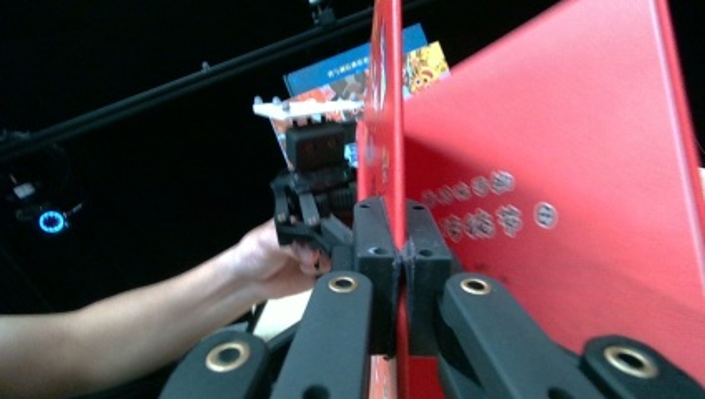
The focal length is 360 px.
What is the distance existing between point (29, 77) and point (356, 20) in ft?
2.813

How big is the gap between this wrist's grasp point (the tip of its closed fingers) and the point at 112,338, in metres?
0.375

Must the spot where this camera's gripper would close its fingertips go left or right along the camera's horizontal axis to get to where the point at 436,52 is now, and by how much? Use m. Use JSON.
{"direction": "right", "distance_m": 0.113}

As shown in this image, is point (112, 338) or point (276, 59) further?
point (276, 59)

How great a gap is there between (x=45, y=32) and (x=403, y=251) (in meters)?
1.213

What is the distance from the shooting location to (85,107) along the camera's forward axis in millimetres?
963

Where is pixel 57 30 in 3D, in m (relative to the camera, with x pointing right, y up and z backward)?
(-0.744, 0.426, -0.907)

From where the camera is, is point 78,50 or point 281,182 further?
point 78,50

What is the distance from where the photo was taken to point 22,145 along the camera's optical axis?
0.859 meters

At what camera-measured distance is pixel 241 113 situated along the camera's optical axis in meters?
0.991

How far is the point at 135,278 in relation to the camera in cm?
105.9

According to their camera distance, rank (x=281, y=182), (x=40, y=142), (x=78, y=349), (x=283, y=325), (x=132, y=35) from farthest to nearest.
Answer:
(x=132, y=35)
(x=40, y=142)
(x=283, y=325)
(x=78, y=349)
(x=281, y=182)

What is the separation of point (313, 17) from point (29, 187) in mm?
867

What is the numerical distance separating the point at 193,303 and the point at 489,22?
108.8cm

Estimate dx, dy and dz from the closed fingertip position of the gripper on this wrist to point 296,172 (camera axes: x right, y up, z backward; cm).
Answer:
(-5.3, 2.8, -17.7)

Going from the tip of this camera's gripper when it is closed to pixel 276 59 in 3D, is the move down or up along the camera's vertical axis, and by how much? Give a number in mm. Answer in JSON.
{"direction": "up", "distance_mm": 373}

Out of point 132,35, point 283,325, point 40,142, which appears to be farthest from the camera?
point 132,35

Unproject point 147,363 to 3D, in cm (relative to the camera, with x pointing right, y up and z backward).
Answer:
(-21.1, -16.9, -37.0)

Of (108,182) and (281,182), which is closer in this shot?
(281,182)

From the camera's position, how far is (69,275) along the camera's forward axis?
1022mm

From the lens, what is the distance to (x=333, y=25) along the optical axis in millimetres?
943

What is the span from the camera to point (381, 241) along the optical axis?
0.086 meters

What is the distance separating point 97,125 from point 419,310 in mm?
1050

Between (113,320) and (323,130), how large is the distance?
29.2 cm

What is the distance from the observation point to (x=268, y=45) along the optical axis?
0.932 m

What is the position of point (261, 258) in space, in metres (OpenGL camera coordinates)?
(-0.087, -0.058, -0.350)

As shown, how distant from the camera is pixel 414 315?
3.00 inches
